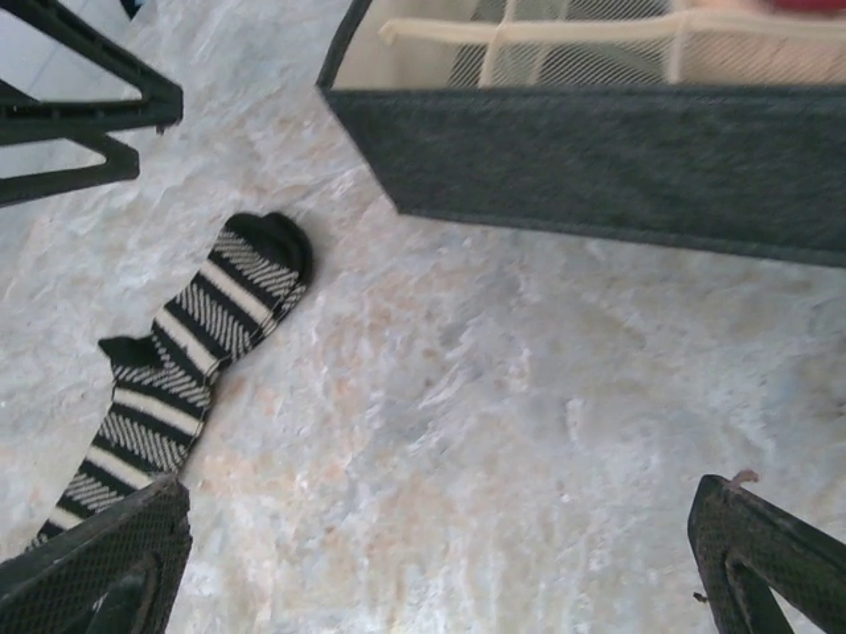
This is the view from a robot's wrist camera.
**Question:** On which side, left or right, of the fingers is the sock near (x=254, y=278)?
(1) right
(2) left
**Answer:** (2) left

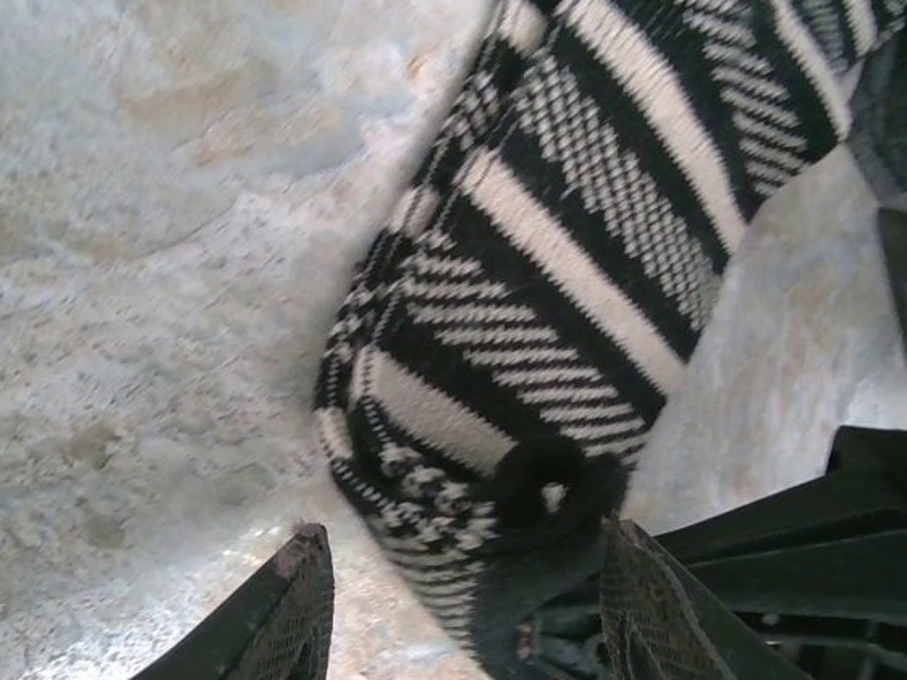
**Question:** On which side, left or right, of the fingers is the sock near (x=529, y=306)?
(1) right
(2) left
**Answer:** (1) right

